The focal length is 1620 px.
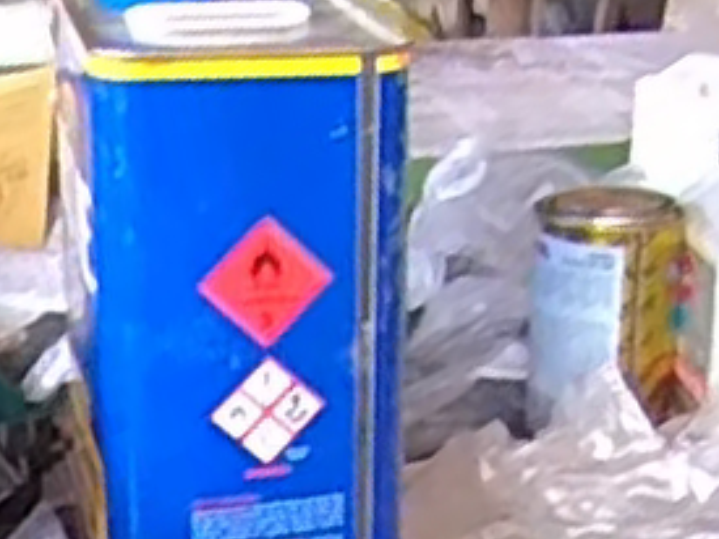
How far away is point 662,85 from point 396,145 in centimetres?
45.4

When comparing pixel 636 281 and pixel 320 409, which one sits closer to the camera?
pixel 320 409

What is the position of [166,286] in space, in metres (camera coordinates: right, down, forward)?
(-0.061, 0.005, 0.519)

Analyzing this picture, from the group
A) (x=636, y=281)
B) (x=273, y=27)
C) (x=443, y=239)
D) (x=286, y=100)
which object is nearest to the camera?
(x=286, y=100)

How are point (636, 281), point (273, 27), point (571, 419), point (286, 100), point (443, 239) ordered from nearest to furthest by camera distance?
point (286, 100)
point (273, 27)
point (571, 419)
point (636, 281)
point (443, 239)

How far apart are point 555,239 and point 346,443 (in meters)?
0.257

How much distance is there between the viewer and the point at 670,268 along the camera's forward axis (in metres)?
0.791

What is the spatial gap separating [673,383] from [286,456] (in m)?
0.296

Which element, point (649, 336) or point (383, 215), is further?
point (649, 336)

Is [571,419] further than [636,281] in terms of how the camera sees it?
No

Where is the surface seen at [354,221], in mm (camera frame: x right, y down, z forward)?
(-2, -16, 526)

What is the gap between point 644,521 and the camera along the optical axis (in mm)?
640

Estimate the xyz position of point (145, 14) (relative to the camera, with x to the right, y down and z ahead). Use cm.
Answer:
(-7.5, -8.9, 57.7)

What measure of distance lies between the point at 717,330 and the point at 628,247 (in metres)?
0.059

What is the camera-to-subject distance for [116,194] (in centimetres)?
51.3

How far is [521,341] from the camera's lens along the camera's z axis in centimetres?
83.2

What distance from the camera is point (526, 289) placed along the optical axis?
2.696 ft

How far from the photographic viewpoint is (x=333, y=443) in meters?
0.550

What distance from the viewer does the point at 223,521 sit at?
0.550 m

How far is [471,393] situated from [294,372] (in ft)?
1.090

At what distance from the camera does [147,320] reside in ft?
1.712

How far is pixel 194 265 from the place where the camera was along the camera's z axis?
20.43 inches

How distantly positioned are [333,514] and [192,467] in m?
0.053
